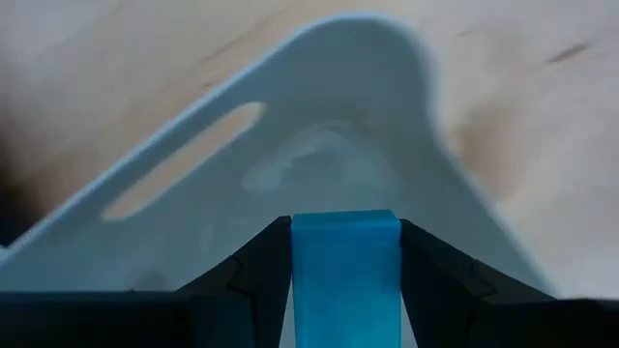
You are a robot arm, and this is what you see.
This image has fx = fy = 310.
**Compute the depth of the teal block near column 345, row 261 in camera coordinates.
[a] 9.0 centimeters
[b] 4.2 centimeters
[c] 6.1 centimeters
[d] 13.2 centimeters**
[a] 9.0 centimeters

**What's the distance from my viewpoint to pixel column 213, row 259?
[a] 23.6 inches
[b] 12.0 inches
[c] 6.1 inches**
[c] 6.1 inches

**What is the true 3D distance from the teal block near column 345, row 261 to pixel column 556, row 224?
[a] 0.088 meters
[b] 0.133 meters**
[b] 0.133 meters

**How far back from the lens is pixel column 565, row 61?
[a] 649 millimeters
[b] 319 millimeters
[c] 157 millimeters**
[c] 157 millimeters

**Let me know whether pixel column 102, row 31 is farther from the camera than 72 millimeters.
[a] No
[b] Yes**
[b] Yes

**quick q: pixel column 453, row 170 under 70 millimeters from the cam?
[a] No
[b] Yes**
[a] No

